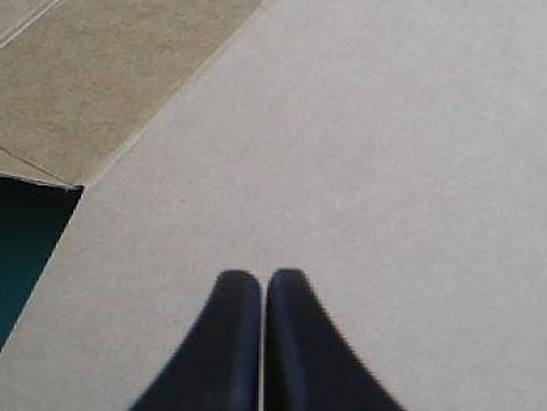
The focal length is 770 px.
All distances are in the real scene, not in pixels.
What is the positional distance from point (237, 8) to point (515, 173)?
14.5 centimetres

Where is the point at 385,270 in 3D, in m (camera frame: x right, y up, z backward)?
(0.041, -0.023, -0.286)

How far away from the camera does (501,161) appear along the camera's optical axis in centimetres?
31.2

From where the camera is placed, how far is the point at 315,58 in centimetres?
33.9

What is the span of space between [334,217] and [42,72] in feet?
0.472

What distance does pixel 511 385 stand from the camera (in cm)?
26.5

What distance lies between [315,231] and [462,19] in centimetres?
13.3

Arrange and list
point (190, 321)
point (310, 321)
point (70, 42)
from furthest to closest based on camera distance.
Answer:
point (70, 42), point (190, 321), point (310, 321)

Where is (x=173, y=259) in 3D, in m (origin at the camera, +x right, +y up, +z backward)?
(-0.037, -0.020, -0.287)

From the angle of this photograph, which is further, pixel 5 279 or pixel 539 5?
pixel 539 5

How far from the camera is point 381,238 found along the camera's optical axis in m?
0.293

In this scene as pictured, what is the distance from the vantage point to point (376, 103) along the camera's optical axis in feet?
1.070

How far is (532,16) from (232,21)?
138 millimetres

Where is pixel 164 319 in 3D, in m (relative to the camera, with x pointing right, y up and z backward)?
(-0.038, -0.040, -0.275)

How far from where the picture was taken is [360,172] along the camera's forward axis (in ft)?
1.009

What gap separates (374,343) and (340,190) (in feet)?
0.203

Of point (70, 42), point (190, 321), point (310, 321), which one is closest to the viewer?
point (310, 321)

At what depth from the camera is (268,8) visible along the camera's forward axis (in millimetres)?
354

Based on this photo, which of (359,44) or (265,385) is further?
(359,44)

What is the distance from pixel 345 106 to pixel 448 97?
0.044 meters

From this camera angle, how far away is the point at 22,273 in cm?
28.3

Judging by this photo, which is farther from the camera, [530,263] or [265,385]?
[530,263]

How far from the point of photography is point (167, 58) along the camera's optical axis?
1.107ft
